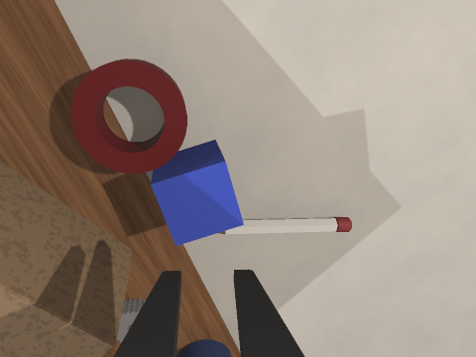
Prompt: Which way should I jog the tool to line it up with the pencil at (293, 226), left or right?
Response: Right.

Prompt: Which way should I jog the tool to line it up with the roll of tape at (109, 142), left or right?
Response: Left.

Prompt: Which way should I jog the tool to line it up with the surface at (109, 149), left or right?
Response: Left.

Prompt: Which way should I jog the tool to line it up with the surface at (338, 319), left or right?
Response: Right.

